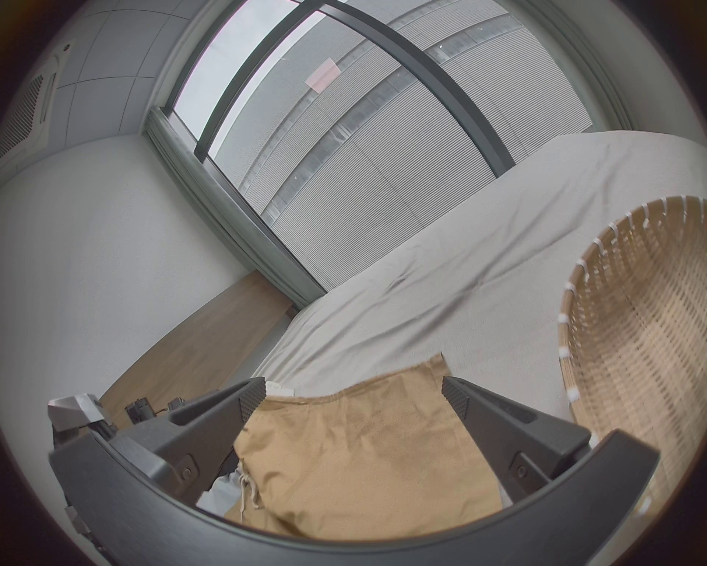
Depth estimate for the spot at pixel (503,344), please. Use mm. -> 194 millimeters
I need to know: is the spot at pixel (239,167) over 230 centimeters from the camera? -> no
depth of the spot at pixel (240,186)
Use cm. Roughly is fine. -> 124 centimeters
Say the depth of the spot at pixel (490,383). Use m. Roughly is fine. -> 0.17 meters
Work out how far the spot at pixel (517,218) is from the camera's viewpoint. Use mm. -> 354 millimeters
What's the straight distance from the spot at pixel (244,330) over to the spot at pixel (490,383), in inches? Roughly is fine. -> 48 inches
